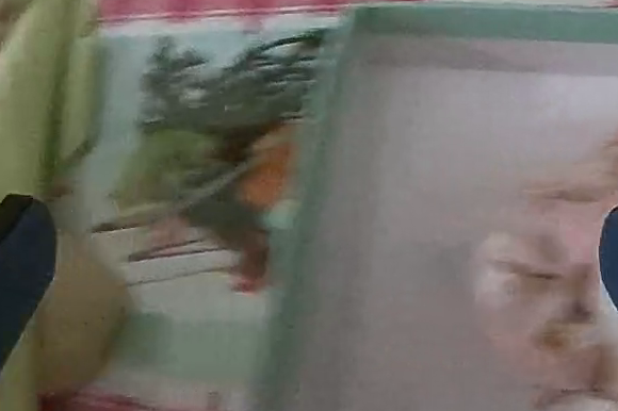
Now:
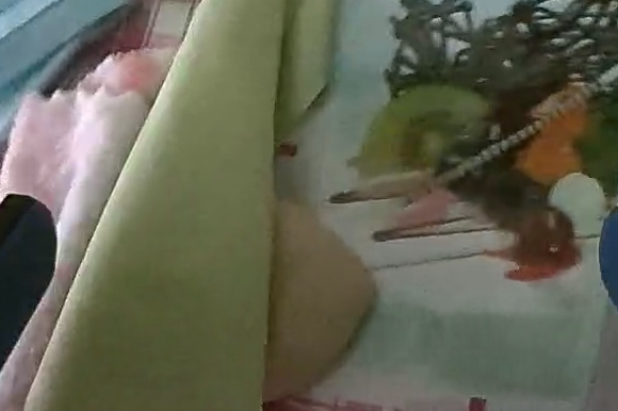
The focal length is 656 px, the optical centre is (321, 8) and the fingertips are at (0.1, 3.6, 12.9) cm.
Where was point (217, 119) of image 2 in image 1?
out of view
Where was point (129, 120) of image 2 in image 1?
out of view
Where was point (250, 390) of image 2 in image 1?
[25, 388]
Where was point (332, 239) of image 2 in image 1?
[93, 262]
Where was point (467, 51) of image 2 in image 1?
[203, 98]
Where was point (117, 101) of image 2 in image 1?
out of view
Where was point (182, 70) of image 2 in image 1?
out of view
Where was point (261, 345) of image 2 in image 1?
[31, 352]
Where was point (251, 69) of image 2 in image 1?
[23, 129]
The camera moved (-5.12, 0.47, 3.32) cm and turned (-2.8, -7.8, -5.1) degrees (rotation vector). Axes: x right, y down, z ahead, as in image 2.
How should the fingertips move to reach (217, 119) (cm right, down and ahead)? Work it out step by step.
Same point in image 1: out of view, so can't triangulate
Depth by eye ~ 15.1 cm
Right of the camera = (x - centre x) * depth / focal length = (217 - 321) * 15.1 / 656 = -2.4 cm
Down from the camera = (y - centre y) * depth / focal length = (119 - 8) * 15.1 / 656 = 2.6 cm
Offset = (right, down, depth) - fingertips = (-2.4, 2.6, 15.1) - (0.1, 3.6, 12.9) = (-2.5, -1.0, 2.2) cm
Is that point where the fingertips would close? no
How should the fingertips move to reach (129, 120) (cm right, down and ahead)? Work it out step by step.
Same point in image 1: out of view, so can't triangulate
Depth by eye ~ 15.7 cm
Right of the camera ~ -4.8 cm
Down from the camera ~ 2.8 cm
Offset = (right, down, depth) - fingertips = (-4.8, 2.8, 15.7) - (0.1, 3.6, 12.9) = (-4.9, -0.8, 2.8) cm
Is that point where the fingertips would close? no
